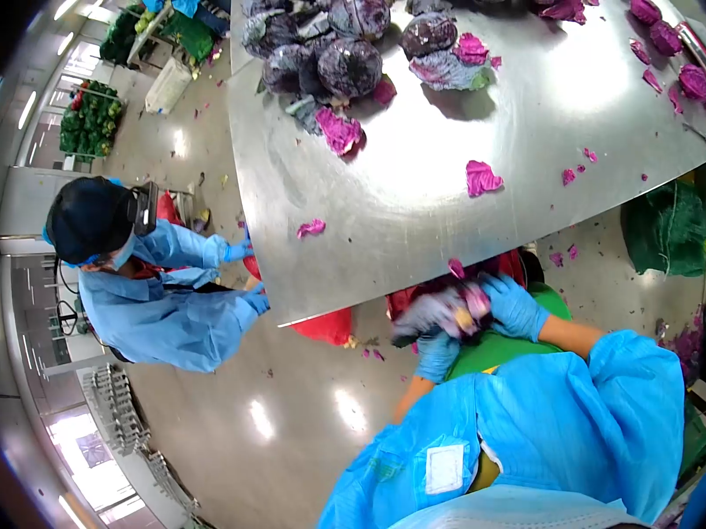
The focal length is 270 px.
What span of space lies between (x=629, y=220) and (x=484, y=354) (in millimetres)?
1205

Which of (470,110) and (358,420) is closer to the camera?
(470,110)

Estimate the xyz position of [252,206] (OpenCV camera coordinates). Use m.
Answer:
(-0.235, -0.134, 0.591)

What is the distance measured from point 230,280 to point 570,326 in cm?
184.2

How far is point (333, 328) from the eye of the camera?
1.241m

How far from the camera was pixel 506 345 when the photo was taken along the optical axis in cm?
43.0

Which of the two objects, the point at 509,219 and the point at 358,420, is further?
the point at 358,420

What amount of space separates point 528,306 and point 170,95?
3206 millimetres

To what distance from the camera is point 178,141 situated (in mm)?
2035

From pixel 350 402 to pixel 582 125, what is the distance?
1.615 metres

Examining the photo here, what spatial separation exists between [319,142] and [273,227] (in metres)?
0.204

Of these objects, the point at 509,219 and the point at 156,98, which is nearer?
the point at 509,219

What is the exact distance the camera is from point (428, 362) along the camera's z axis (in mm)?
474

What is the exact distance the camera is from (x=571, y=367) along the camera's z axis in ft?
0.707

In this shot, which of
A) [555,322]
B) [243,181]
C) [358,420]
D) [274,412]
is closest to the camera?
[555,322]

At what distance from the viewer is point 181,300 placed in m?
0.846

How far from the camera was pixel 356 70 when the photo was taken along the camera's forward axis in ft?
1.229

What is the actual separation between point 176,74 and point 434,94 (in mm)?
2924

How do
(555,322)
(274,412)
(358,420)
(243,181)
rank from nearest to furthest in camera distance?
(555,322)
(243,181)
(358,420)
(274,412)

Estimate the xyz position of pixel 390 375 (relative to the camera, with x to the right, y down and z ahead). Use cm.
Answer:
(19.0, 58.4, 132.8)

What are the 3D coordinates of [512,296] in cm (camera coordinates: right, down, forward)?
(29.2, 6.1, 43.6)

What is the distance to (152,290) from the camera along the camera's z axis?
58.8 centimetres

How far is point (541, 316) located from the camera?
38.4 cm
